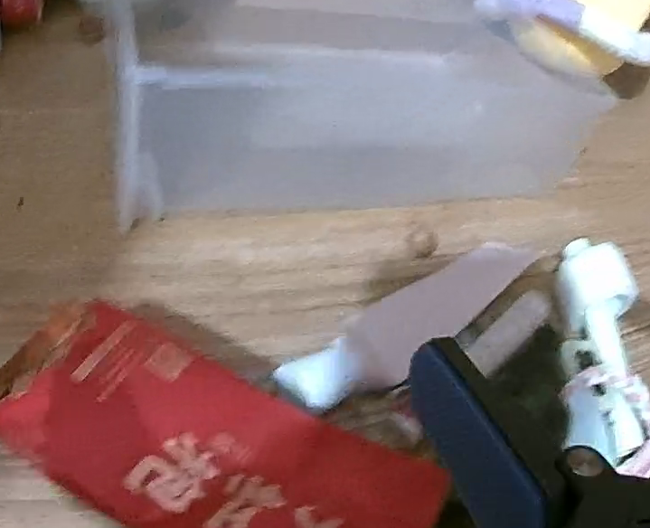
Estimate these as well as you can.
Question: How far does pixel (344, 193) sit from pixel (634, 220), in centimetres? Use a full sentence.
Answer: Measured point to point, pixel (634, 220) and pixel (344, 193) are 22.0 cm apart.

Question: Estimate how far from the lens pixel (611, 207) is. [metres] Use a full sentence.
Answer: The distance between the lens and pixel (611, 207) is 0.338 m.

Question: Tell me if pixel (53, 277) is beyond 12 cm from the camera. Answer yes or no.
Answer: yes

